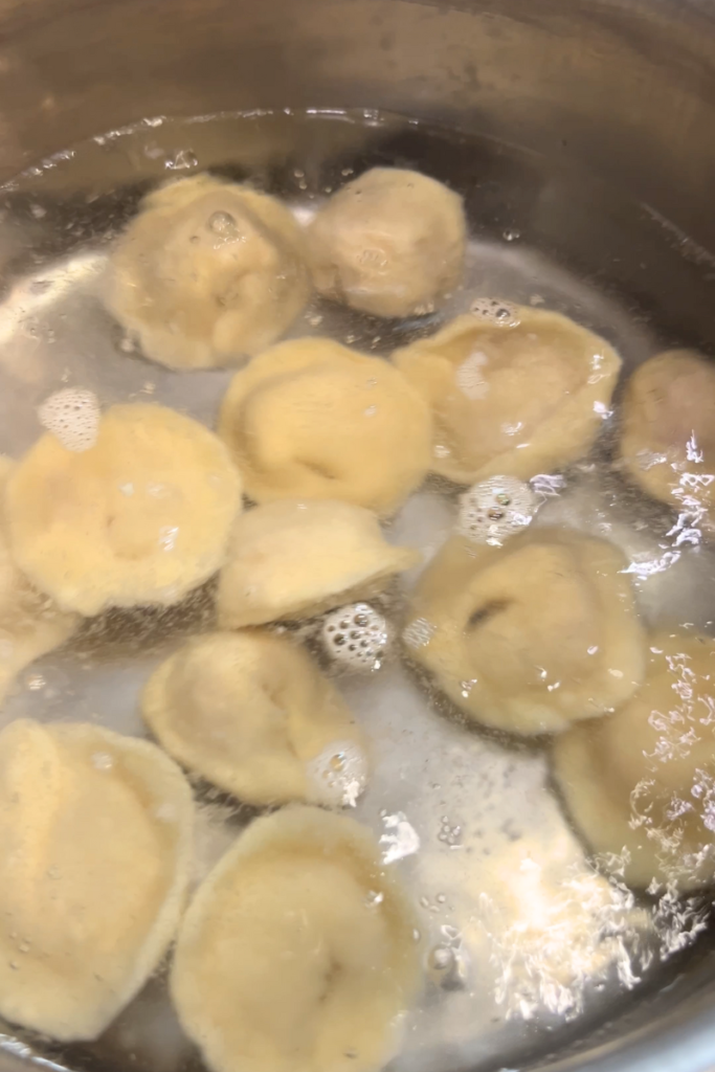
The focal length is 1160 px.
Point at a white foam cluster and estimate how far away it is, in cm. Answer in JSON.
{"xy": [495, 509], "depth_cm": 21.5}
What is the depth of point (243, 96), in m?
0.241
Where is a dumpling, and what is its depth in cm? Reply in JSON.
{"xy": [530, 629], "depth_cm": 19.5}
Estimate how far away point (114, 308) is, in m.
0.232
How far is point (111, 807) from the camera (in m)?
0.185
